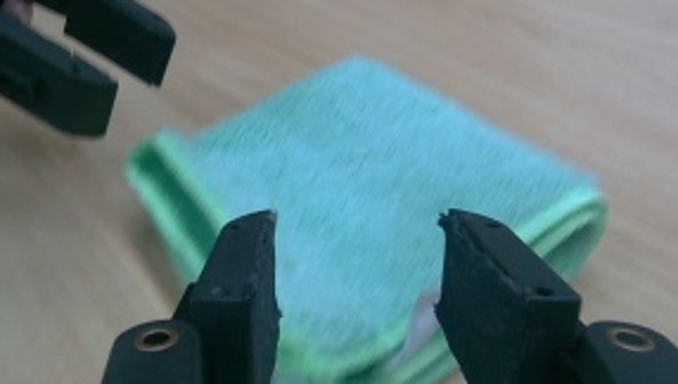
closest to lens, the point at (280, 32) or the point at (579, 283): the point at (579, 283)
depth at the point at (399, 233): 16 cm
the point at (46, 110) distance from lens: 15 cm
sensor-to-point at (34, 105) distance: 15 cm
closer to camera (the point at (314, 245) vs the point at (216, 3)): the point at (314, 245)
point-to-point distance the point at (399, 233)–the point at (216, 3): 28 cm
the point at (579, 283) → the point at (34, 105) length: 18 cm
